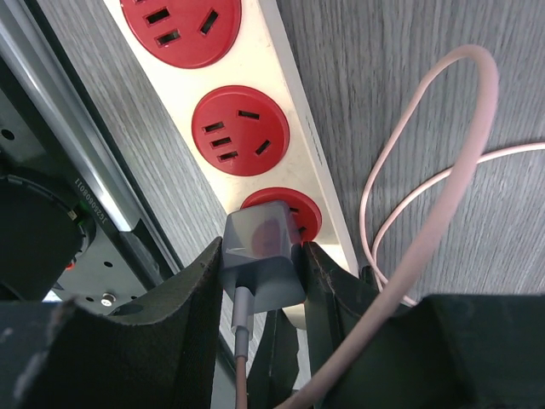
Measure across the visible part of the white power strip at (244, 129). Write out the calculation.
Real size ≈ 5.0 cm
Endpoints: (195, 158), (304, 95)
Size in the image = sqrt((304 - 195)^2 + (158 - 95)^2) = 126 px
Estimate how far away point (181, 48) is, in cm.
10.8
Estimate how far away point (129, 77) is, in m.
0.150
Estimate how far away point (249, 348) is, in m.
0.307
